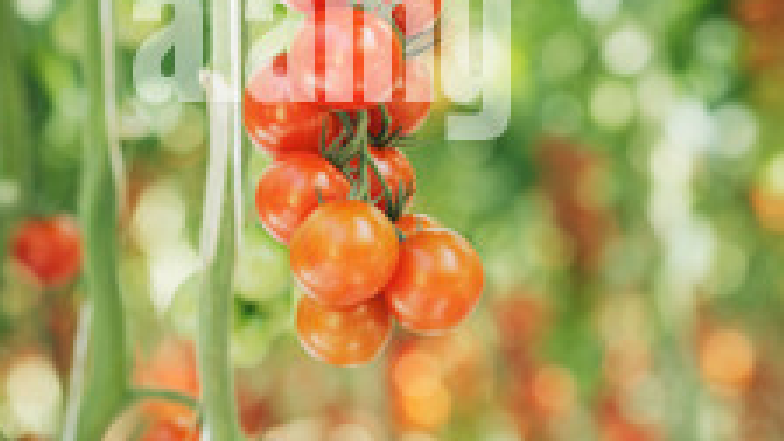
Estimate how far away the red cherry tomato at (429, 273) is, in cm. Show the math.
Opposite edges: (433, 226), (433, 336)
Physical span ≈ 4.1 cm
Span in the image = 336 - 226 = 110 px
Focal length ≈ 1380 px
Distance = focal length × physical span / span in the image = 1380 × 4.1 / 110 = 51.4 cm
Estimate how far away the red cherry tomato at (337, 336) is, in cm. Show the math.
Opposite edges: (294, 327), (393, 327)
Physical span ≈ 3.8 cm
Span in the image = 393 - 294 = 99 px
Distance = focal length × physical span / span in the image = 1380 × 3.8 / 99 = 53.0 cm
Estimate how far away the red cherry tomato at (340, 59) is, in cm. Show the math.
Opposite edges: (291, 59), (403, 59)
Physical span ≈ 4.1 cm
Span in the image = 403 - 291 = 112 px
Distance = focal length × physical span / span in the image = 1380 × 4.1 / 112 = 50.5 cm
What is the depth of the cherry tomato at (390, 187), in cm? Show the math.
Opposite edges: (392, 146), (392, 219)
Physical span ≈ 2.8 cm
Span in the image = 219 - 146 = 73 px
Distance = focal length × physical span / span in the image = 1380 × 2.8 / 73 = 52.9 cm
